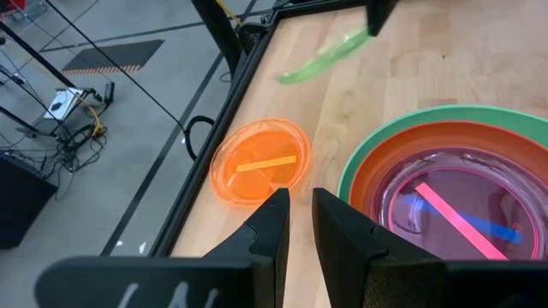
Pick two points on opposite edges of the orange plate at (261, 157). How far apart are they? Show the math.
Real span: about 16.0 cm
Edges: (212, 186), (306, 136)
Span in pixels = sqrt((306 - 212)^2 + (186 - 136)^2) = 106 px
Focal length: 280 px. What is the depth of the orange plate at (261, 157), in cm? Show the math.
Distance from the camera = focal length * real span / span in pixels = 280 * 16.0 / 106 = 42.3 cm
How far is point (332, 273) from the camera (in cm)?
8.1
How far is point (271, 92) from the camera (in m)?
0.520
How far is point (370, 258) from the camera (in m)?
0.058
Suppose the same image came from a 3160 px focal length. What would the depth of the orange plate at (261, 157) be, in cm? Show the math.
Distance from the camera = focal length * real span / span in pixels = 3160 * 16.0 / 106 = 477.0 cm
